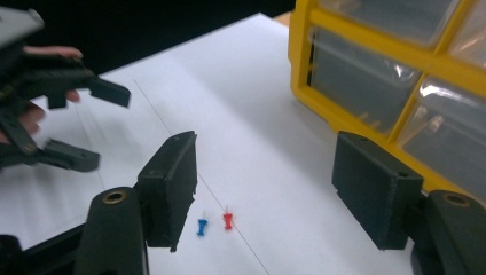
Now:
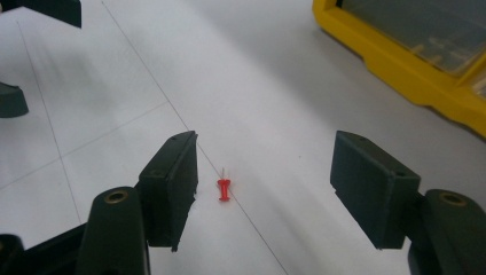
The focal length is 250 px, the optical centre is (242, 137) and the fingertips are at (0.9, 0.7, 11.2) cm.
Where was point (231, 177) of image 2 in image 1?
[233, 212]
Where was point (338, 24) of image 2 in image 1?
[308, 98]
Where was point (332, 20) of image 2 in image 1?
[304, 95]
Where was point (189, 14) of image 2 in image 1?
[200, 88]
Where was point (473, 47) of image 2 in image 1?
[395, 116]
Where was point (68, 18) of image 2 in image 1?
[118, 101]
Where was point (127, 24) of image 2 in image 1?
[154, 97]
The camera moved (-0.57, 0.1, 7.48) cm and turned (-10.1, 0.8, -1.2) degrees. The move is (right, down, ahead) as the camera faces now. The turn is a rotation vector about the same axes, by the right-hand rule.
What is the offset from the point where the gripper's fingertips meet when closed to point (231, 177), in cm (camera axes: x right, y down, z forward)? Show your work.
Same point in image 1: (233, 212)
Lens distortion: small
Corrected for the turn = (233, 212) rotated by (10.1, -0.8, 1.2) degrees = (229, 166)
Parallax in y = 166 - 177 = -11 px
Pixels from centre = 166 - 137 = 29 px
Depth = (focal length · move down - pixels from centre · move ahead) / parallax = (250 · 0.1 - 29 · 7.48) / (-11) = (25 - 216.92) / (-11) = -191.92 / (-11) = 17.4 cm
Right of the camera = (x - centre x) · depth / focal length = (231 - 242) · 17.4 / 250 = -0.8 cm
Down from the camera = (y - centre y) · depth / focal length = (177 - 137) · 17.4 / 250 = 2.8 cm
From the fingertips = (right, down, depth) - fingertips = (-0.8, 2.8, 17.4) - (0.9, 0.7, 11.2) = (-1.7, 2.1, 6.2) cm
Is that point where the fingertips would close? no
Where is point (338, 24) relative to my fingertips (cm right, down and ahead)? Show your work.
Same point in image 1: (308, 98)
Lens distortion: small
Corrected for the turn = (308, 98) rotated by (10.1, -0.8, 1.2) degrees = (308, 53)
Parallax in x = 308 - 338 = -30 px
Pixels from centre = 308 - 242 = 66 px
Depth = (focal length · move right - pixels from centre · move ahead) / parallax = (250 · (-0.57) - 66 · 7.48) / (-30) = (-142.5 - 493.68) / (-30) = -636.18 / (-30) = 21.2 cm
Right of the camera = (x - centre x) · depth / focal length = (338 - 242) · 21.2 / 250 = 8.1 cm
Down from the camera = (y - centre y) · depth / focal length = (24 - 137) · 21.2 / 250 = -9.6 cm
From the fingertips = (right, down, depth) - fingertips = (8.1, -9.6, 21.2) - (0.9, 0.7, 11.2) = (7.2, -10.3, 10.0) cm
Is that point where the fingertips would close? no
